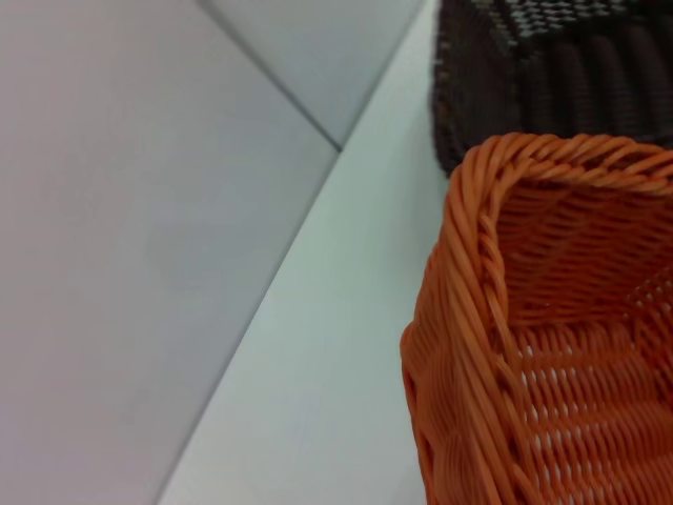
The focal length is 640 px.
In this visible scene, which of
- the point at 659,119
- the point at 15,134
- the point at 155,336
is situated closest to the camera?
the point at 15,134

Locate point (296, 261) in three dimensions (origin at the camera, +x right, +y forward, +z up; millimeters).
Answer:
(-28, 537, -5)

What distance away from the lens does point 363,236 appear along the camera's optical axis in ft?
1.670

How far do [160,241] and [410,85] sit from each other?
246 mm

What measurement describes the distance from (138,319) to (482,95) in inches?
11.20

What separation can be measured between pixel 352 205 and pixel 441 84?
15.8cm

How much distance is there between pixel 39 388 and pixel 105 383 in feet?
0.156

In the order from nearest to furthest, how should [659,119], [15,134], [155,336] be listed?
[15,134] < [659,119] < [155,336]

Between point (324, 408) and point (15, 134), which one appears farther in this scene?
point (324, 408)

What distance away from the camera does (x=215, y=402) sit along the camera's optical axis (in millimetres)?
528

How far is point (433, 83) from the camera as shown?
0.393 meters

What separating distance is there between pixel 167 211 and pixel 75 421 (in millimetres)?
159

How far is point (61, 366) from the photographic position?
0.427 metres

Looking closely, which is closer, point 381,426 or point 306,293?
point 381,426

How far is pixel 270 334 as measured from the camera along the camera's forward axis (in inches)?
20.59

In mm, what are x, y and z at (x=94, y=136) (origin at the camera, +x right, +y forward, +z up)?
(-142, 388, 72)

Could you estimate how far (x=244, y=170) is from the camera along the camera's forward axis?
19.35 inches

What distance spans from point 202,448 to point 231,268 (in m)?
0.147

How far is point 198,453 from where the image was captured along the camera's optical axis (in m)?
0.518

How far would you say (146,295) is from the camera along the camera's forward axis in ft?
1.506

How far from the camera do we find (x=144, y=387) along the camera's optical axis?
0.484 meters

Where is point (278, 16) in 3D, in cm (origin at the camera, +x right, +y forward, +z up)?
(-3.7, 46.8, 17.4)
